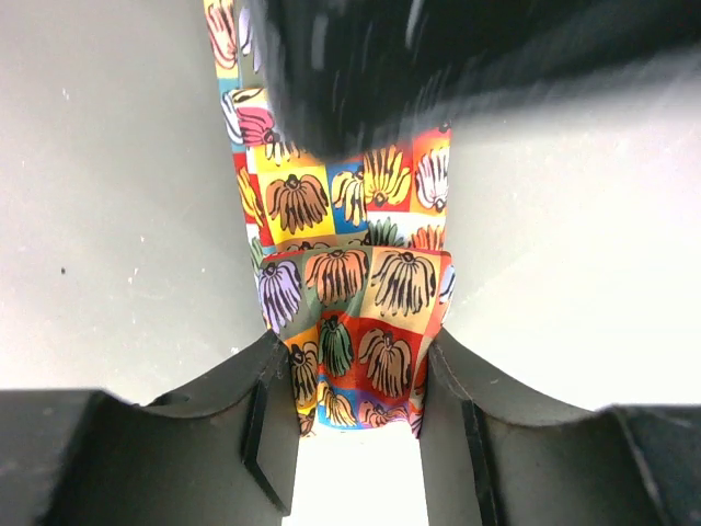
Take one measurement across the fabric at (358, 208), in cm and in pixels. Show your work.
Actual size ≈ 6.1 cm
Edge pixels: (246, 230), (447, 191)
Apparent size = √((447 - 246)² + (230 - 191)²) = 205 px
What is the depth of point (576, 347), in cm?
15.9
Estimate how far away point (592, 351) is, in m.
0.16
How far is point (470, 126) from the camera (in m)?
0.13
